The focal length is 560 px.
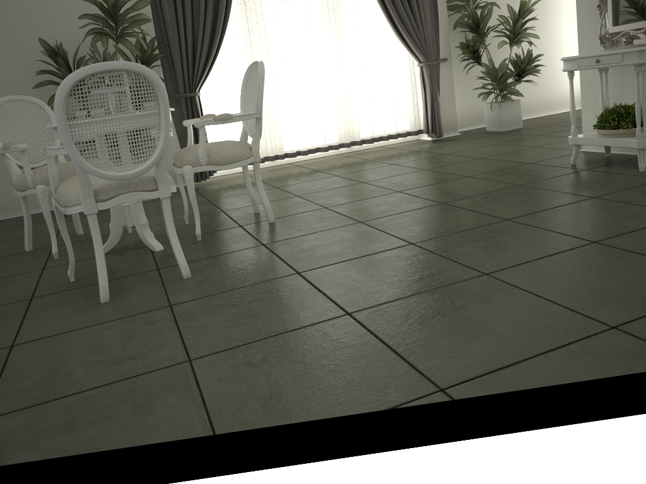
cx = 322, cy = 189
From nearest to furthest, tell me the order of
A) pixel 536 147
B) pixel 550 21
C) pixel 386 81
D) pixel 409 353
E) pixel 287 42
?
1. pixel 409 353
2. pixel 536 147
3. pixel 287 42
4. pixel 386 81
5. pixel 550 21

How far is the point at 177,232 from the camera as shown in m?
3.76

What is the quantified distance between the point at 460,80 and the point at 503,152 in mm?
2431

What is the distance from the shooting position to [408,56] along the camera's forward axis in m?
6.63

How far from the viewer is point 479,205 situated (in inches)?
134

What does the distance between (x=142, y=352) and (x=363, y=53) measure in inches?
199

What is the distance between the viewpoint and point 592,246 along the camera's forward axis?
2.41 m

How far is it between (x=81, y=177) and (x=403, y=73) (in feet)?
16.1

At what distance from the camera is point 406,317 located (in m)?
1.96

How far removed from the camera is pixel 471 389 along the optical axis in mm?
1472

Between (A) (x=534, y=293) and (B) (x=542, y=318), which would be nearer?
(B) (x=542, y=318)

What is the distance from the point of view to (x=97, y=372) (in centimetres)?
187

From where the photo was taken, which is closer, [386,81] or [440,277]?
[440,277]

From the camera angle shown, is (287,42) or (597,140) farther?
(287,42)

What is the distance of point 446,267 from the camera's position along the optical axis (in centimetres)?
240

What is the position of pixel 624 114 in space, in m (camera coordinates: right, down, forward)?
(2.10, -0.52, 3.88)

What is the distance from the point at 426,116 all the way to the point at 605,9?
2.60 meters

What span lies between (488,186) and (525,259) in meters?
1.58

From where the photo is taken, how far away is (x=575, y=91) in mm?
8106

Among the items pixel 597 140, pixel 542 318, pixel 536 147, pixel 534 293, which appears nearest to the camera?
pixel 542 318

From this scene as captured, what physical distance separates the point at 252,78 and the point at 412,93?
3302 mm

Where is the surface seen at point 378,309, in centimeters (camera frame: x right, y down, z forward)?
(20, 45, 206)

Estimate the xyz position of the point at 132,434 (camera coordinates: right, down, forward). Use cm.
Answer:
(-50, 65, 148)
